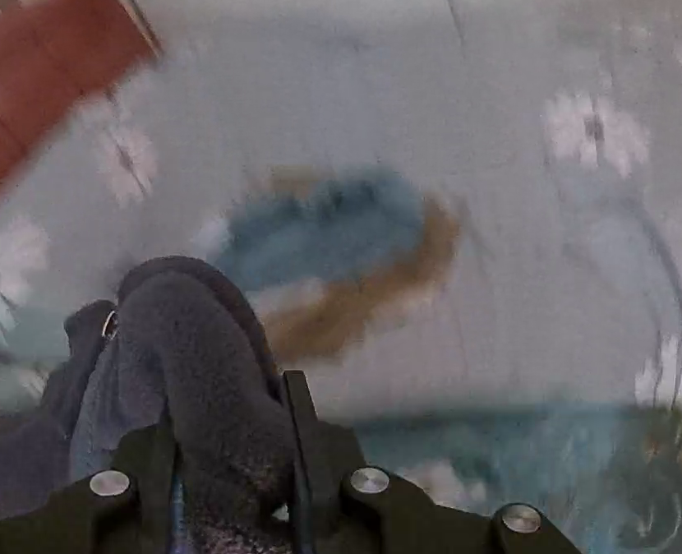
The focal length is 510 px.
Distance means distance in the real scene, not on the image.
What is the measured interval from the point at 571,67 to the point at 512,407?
2.594ft

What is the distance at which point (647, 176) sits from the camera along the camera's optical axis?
0.64 m

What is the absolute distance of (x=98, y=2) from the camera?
4.215ft

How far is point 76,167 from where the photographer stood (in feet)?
2.86

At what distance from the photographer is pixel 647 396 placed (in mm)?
455

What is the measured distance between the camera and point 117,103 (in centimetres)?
105.3

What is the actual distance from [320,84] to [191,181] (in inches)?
19.45

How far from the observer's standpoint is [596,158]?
72.6 cm

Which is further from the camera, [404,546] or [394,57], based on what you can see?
[394,57]

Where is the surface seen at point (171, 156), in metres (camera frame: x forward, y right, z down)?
(0.969, -0.344, -0.249)

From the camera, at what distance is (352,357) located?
59.8 centimetres

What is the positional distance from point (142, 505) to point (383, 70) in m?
1.29

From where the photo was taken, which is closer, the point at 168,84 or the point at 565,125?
the point at 565,125

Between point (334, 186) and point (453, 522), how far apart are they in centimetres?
64.4

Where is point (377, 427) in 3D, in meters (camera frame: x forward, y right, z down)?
(0.571, 0.047, 0.174)

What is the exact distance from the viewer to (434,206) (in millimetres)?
707

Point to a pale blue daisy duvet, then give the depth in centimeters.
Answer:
(604, 199), 64.4 centimeters

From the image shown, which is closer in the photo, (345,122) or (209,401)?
(209,401)
